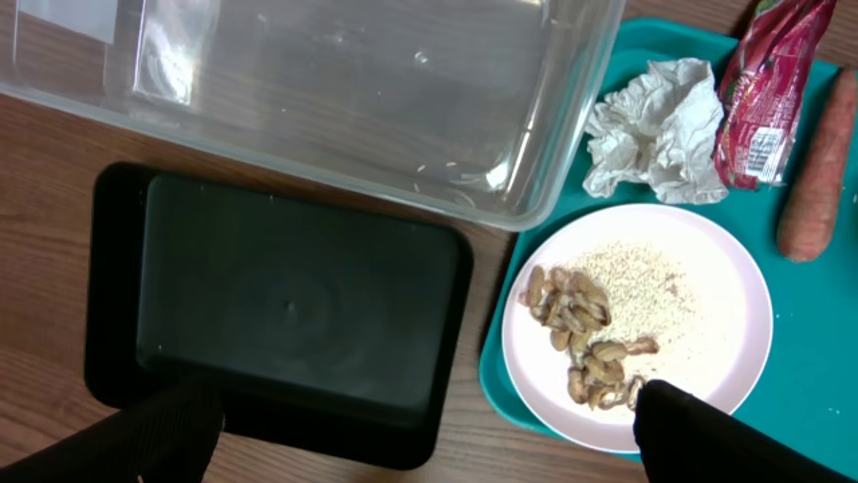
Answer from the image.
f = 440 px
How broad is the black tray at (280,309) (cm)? 18.3 centimeters
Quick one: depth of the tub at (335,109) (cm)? 31.8 centimeters
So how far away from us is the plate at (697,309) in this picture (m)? 0.315 meters
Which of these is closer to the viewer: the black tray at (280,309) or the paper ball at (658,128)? the paper ball
